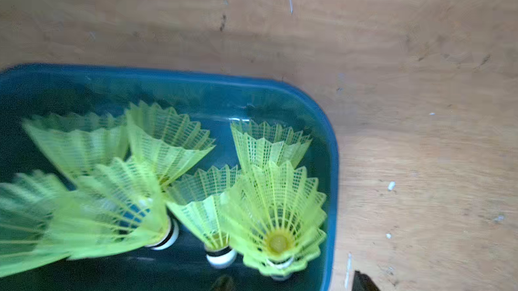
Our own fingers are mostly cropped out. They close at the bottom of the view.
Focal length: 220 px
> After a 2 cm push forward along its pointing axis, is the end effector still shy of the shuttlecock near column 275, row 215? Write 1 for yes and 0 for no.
1
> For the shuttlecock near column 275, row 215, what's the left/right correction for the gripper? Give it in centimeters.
Left 0.7 cm.
